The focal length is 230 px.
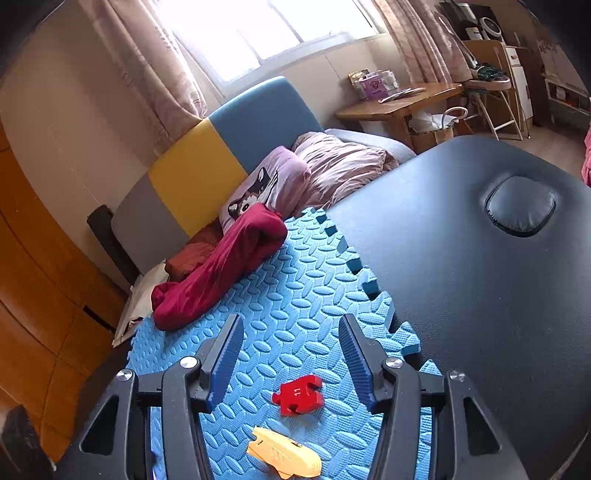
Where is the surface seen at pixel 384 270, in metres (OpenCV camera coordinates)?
(0.110, 0.015, 0.251)

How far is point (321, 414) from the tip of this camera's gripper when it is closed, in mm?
111

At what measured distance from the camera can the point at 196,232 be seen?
3.080 feet

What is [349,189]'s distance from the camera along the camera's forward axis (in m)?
0.45

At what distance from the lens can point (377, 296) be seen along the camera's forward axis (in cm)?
23.6

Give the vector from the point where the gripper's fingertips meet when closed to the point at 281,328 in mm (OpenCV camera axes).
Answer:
(-12, 47, 132)

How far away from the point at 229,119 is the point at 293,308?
2.771 ft

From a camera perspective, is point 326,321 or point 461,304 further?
point 326,321

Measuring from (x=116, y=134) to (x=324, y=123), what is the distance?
3.812 feet

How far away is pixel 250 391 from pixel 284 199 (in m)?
0.45

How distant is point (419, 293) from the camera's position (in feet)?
0.67

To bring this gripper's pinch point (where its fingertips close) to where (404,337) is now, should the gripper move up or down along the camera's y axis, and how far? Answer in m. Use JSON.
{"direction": "down", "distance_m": 0.036}

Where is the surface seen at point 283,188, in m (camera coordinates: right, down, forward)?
(-0.019, -0.174, 0.557)

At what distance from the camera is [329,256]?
1.011ft

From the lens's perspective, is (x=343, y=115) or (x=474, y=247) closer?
(x=474, y=247)

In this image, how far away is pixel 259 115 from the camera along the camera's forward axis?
78.2 centimetres

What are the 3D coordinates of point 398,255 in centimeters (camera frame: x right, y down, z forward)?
(13.1, -0.2, 25.3)

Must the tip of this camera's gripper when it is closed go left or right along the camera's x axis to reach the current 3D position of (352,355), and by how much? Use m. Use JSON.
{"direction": "right", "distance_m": 0.027}

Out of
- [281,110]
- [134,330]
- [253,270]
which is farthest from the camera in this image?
[281,110]

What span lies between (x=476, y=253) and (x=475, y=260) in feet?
0.04

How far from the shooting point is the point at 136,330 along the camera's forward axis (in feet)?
1.59

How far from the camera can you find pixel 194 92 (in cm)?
75.4

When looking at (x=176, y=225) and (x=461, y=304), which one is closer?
(x=461, y=304)

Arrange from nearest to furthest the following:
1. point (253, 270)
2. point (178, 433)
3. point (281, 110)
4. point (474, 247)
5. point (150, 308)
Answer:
point (178, 433) → point (474, 247) → point (253, 270) → point (150, 308) → point (281, 110)

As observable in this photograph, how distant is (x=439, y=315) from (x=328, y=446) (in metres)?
0.15

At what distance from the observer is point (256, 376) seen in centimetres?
22.8

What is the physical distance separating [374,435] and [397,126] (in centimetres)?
89.5
